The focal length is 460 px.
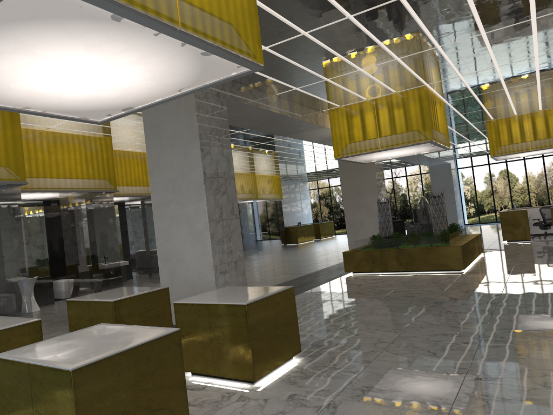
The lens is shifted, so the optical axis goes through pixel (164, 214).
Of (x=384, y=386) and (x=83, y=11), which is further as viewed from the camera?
(x=384, y=386)

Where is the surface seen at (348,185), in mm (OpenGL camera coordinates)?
(8667, 1364, -21750)

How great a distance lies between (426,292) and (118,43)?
35.1ft

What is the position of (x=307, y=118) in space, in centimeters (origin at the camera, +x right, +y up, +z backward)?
(479, 322, -1541)

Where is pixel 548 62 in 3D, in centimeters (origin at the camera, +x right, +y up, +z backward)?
(1108, 436, -1327)

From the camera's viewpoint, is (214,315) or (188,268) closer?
(214,315)

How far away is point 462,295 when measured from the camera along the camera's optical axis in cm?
1086

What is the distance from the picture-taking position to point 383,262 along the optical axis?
15694 millimetres

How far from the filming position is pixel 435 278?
1374 cm

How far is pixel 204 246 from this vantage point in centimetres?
1040

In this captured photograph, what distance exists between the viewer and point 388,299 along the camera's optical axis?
11.4 m

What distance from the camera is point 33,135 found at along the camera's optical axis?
47.1 feet

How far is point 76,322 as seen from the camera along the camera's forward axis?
8575 mm

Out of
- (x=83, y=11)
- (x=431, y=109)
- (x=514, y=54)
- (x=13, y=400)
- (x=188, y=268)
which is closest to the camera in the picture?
(x=83, y=11)

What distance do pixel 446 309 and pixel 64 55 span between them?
9189 millimetres

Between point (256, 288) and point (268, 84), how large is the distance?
6948 mm

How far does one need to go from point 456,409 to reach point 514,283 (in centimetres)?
884

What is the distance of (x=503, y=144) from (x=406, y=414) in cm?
2235

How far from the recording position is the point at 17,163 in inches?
473

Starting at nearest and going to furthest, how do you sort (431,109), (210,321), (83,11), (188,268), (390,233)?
(83,11) < (210,321) < (188,268) < (431,109) < (390,233)

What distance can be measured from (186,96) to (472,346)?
720 cm

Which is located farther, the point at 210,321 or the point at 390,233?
the point at 390,233

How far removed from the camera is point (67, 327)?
12072 millimetres
